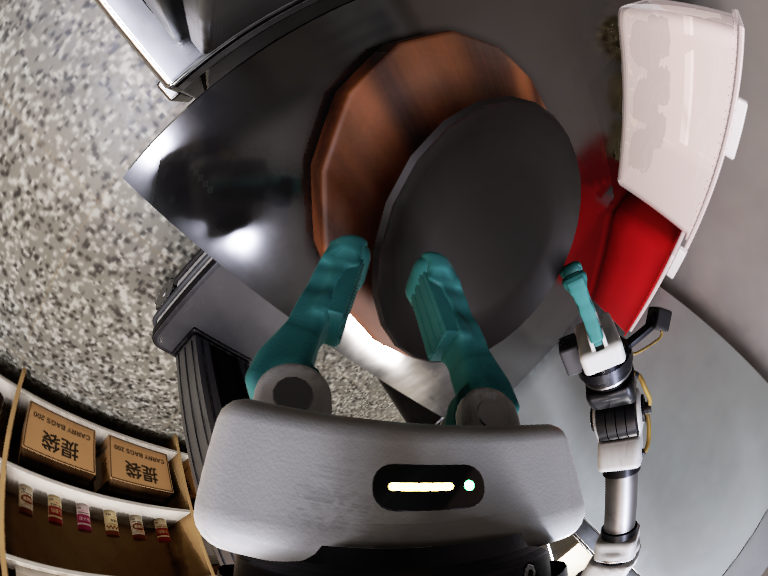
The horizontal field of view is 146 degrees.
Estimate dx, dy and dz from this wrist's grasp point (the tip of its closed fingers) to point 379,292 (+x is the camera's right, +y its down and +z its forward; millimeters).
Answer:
(-4, 11, 20)

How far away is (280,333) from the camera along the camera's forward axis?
0.08m

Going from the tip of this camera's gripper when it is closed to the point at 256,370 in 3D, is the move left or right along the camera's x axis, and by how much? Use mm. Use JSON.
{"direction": "left", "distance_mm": 33}

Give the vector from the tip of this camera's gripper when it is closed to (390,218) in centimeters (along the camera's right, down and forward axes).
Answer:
(0.1, -2.0, -0.1)

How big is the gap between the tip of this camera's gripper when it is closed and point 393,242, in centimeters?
2.8

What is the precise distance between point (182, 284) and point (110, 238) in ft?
1.03

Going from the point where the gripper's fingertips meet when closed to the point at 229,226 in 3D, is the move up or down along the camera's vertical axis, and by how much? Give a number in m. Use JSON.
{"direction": "up", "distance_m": 0.021}

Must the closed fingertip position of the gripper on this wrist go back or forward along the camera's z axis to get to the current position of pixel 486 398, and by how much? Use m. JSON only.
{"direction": "back", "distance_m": 0.049}

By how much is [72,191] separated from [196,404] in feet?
2.35

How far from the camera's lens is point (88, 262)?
0.62 metres

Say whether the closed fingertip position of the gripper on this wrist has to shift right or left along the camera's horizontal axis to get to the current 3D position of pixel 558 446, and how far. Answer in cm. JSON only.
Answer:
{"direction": "right", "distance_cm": 3.4}

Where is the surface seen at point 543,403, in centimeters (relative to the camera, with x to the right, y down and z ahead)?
(39.4, 28.6, 63.5)

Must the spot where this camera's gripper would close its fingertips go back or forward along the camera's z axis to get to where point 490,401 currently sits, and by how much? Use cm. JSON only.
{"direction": "back", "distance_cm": 5.0}

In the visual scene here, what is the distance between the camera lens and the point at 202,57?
0.08 meters

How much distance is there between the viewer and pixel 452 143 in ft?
0.43

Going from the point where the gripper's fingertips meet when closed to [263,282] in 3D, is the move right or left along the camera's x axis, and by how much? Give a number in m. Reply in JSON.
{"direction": "left", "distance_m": 0.069}

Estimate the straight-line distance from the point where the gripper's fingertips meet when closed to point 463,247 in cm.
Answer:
8.0

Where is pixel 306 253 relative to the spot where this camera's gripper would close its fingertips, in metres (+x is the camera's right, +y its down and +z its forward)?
(-0.045, -0.011, 0.040)

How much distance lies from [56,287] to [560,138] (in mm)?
1274

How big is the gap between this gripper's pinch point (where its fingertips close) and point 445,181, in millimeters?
59
